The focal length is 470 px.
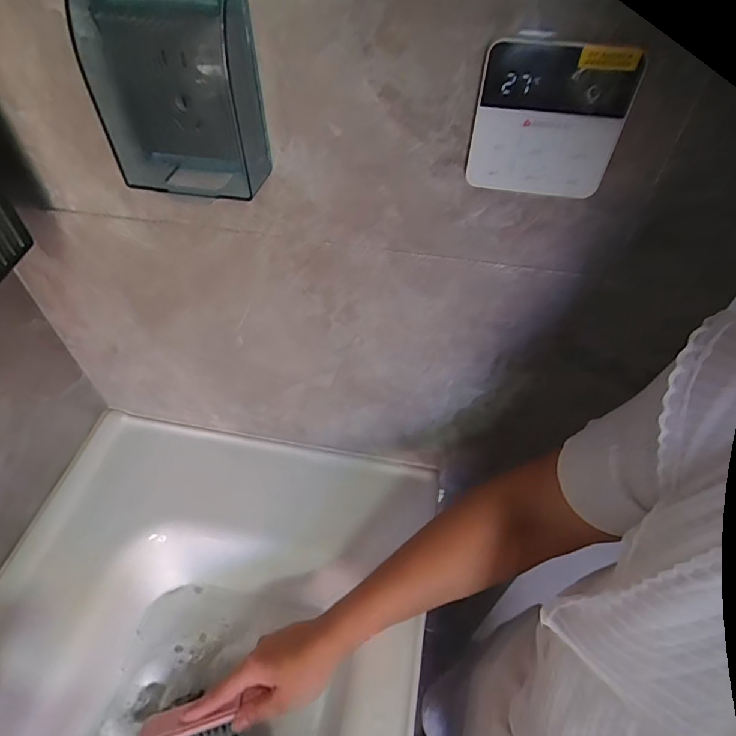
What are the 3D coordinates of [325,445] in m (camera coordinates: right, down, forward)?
(-0.059, 0.105, 0.647)

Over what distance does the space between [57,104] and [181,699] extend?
0.584 meters

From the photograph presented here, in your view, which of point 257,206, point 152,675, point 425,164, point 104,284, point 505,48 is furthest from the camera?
point 152,675

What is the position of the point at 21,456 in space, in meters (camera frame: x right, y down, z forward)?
(-0.397, 0.102, 0.545)

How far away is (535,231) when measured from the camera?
0.347 meters

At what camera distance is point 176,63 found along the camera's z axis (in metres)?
0.300

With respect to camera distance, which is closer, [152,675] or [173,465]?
[152,675]

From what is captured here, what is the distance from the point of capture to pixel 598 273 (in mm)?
359

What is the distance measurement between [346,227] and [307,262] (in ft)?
0.177

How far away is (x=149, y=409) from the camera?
678mm

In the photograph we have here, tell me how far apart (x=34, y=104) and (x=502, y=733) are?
2.057 feet

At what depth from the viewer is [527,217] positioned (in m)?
0.339

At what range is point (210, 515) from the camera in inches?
23.91

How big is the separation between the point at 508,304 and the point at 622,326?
0.094 m

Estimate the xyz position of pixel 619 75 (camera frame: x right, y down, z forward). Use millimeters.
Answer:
(137, -159, 259)

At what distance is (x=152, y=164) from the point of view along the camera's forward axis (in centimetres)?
36.2

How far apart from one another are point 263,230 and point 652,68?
0.933 feet

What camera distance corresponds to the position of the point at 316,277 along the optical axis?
426 millimetres

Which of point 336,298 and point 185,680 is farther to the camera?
point 185,680

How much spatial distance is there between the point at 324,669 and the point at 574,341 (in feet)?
1.213

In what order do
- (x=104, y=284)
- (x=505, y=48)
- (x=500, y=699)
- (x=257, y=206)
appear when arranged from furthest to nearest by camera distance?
(x=104, y=284), (x=500, y=699), (x=257, y=206), (x=505, y=48)

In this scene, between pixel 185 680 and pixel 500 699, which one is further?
pixel 185 680

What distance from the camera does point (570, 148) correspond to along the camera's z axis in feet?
0.952
